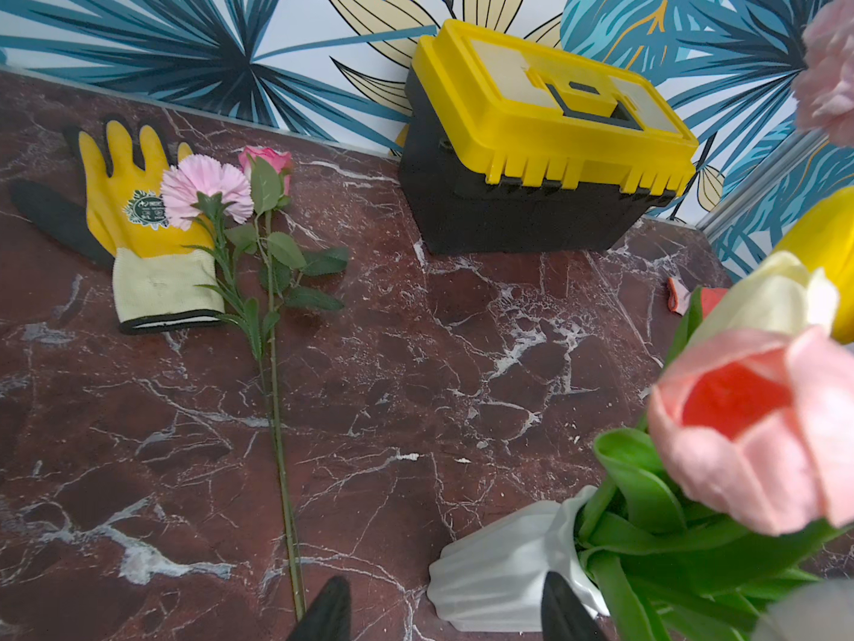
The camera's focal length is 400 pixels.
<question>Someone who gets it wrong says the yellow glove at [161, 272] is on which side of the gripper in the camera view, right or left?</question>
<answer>right</answer>
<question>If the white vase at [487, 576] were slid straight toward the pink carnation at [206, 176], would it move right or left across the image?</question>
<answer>left</answer>
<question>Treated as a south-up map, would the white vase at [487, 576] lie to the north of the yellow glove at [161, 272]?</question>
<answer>yes</answer>
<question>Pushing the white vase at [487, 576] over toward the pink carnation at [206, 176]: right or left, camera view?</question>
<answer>left</answer>
